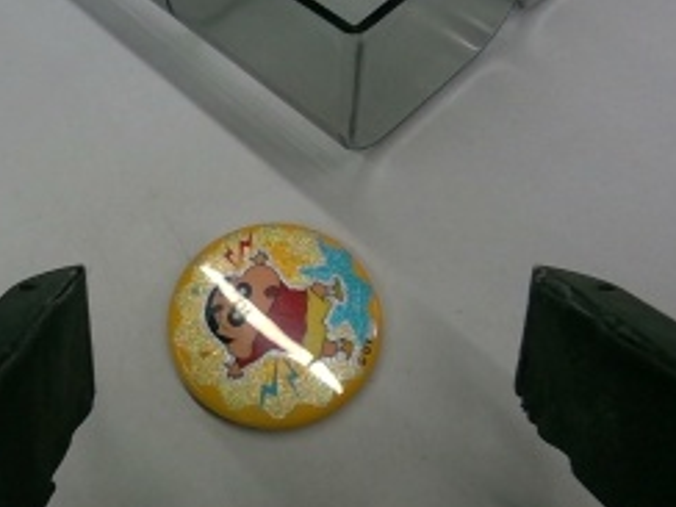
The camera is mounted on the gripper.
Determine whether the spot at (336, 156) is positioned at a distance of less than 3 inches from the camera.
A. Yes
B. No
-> B.
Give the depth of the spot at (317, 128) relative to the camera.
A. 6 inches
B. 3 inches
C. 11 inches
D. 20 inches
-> A.
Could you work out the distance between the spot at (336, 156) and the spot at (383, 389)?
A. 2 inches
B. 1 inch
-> A.
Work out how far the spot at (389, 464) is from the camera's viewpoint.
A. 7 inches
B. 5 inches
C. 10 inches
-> B.
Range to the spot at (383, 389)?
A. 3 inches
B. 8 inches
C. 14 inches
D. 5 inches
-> D.
